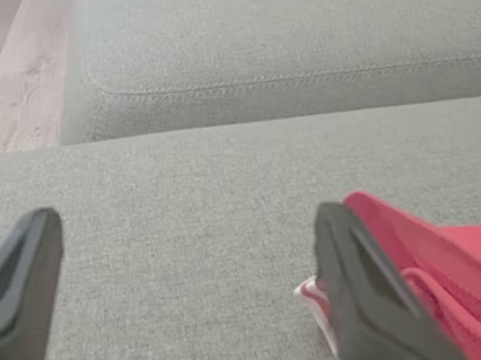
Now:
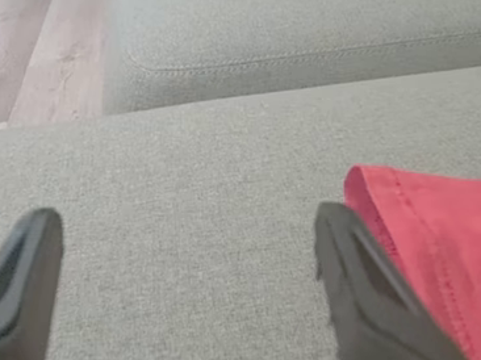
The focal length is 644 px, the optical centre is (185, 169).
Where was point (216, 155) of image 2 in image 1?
[174, 201]
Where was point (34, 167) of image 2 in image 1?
out of view
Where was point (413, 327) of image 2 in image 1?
on the gripper
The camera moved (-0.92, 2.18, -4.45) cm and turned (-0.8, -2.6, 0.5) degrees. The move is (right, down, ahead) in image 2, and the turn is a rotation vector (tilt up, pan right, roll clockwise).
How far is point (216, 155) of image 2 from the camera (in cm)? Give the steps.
Match in image 1: (174, 201)
Lens distortion: small
Corrected for the turn = (174, 201) rotated by (0.8, 2.6, -0.5) degrees = (203, 192)
Shift in y = 192 − 155 = 37 px
Pixels from centre = 192 − 169 = 23 px
Depth = (focal length × move down − pixels from centre × move ahead) ÷ shift = (644 × 2.18 − 23 × (-4.45)) ÷ 37 = (1403.92 − (-102.35)) ÷ 37 = 1506.27 ÷ 37 = 40.7 cm
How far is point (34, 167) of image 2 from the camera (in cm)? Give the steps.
Match in image 1: out of view, so can't triangulate
Depth ≈ 43.3 cm
